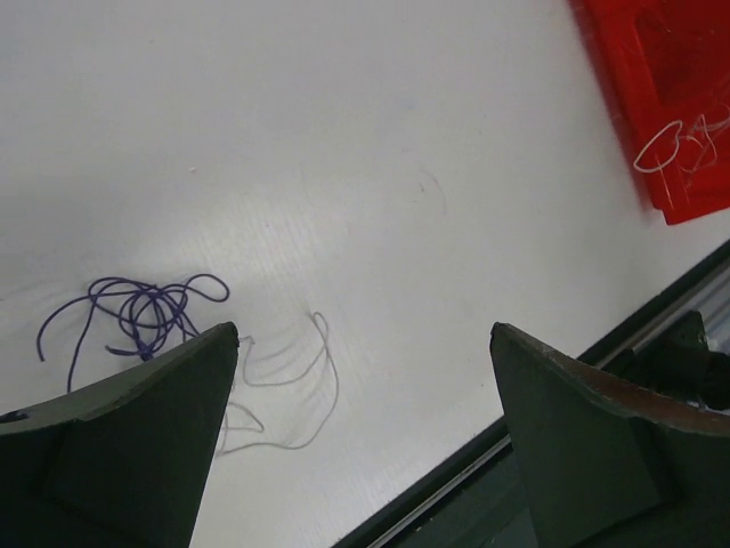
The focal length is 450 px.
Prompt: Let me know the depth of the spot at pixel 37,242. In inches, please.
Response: 10.1

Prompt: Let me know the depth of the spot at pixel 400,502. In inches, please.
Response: 15.1

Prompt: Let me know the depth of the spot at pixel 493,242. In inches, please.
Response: 16.5

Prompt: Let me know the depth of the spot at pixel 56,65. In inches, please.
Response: 10.2

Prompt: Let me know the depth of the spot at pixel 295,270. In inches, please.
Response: 13.0

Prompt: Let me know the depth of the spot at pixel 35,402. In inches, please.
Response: 10.2

